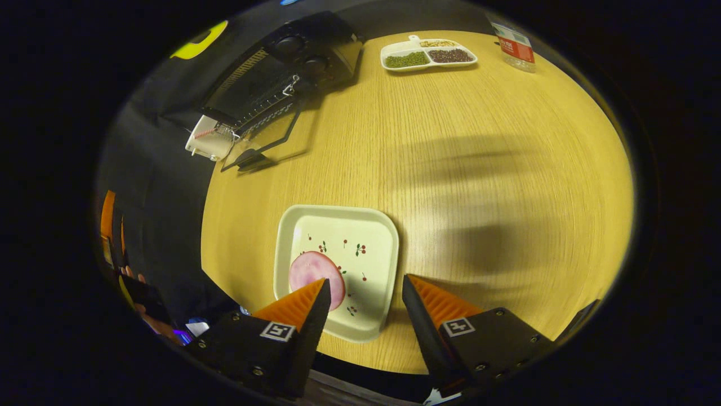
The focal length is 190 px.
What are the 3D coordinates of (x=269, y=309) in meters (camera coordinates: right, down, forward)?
(-0.056, 0.070, 0.082)

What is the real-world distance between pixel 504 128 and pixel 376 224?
0.582ft

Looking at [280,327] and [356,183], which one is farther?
[356,183]

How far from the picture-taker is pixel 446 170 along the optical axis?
14.9 centimetres

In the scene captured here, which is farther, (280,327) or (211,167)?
(211,167)

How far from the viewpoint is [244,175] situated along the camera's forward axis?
343mm

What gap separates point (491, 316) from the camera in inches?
2.23

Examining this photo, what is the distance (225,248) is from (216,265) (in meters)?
0.121

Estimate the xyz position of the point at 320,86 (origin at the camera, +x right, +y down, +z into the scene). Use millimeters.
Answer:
(-71, -236, 239)

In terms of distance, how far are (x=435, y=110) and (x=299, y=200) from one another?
0.695 feet

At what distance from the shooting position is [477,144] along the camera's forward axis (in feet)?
0.451

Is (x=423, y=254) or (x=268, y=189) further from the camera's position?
(x=268, y=189)

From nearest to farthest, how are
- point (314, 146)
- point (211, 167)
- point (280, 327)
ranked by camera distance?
point (280, 327) → point (314, 146) → point (211, 167)

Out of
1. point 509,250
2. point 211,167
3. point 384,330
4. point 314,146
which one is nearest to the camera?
point 509,250

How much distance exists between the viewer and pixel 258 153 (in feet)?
0.754

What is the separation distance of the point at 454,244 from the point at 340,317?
0.144m

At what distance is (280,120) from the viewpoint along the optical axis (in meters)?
0.247

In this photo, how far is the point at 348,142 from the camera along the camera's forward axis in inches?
8.33

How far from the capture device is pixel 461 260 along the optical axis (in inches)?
4.99

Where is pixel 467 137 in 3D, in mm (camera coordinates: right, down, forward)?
(104, -78, 144)

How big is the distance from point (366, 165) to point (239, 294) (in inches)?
15.16

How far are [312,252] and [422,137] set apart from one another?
18.4 centimetres

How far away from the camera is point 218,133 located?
1.143 feet
